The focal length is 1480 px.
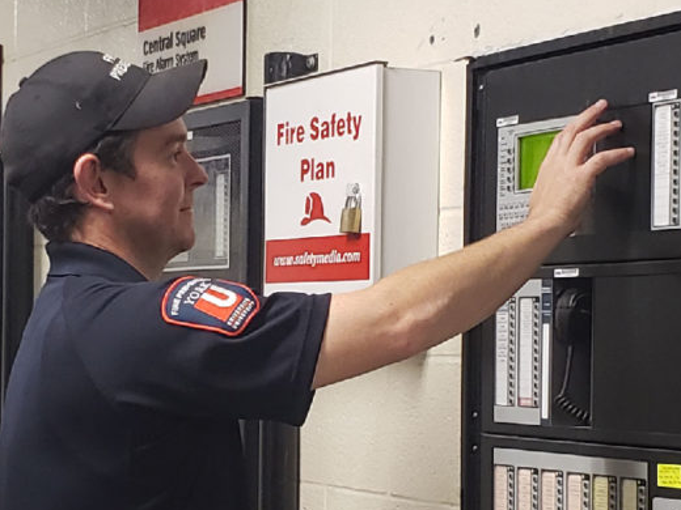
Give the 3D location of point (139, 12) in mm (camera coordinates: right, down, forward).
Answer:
(-453, -548, 3312)

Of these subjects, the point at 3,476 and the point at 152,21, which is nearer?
the point at 3,476

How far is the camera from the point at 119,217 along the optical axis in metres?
2.03

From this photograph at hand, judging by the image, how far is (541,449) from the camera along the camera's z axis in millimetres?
2225

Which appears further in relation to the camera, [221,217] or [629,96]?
[221,217]

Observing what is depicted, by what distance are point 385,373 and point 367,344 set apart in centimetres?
80

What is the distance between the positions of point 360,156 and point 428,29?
251 mm

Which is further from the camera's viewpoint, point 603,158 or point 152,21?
point 152,21

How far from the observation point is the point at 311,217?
2.61 meters

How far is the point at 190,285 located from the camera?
185 cm

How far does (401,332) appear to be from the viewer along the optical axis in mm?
1807

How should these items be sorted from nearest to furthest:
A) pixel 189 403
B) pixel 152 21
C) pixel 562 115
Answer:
1. pixel 189 403
2. pixel 562 115
3. pixel 152 21

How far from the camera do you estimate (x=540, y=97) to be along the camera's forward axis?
2.23 metres

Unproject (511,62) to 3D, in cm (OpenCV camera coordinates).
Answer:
(26, -30, 228)

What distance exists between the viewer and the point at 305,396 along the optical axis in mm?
1805

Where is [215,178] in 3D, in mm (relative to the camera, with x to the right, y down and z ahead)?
(-252, -155, 2978)

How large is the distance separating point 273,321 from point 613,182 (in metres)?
0.58

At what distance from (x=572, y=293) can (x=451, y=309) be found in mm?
413

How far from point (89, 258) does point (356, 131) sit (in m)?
0.65

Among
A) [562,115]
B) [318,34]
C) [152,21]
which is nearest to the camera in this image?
[562,115]

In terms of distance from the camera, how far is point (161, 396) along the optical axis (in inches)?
71.5

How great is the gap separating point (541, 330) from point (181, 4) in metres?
1.32

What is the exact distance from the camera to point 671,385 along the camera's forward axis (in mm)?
2041
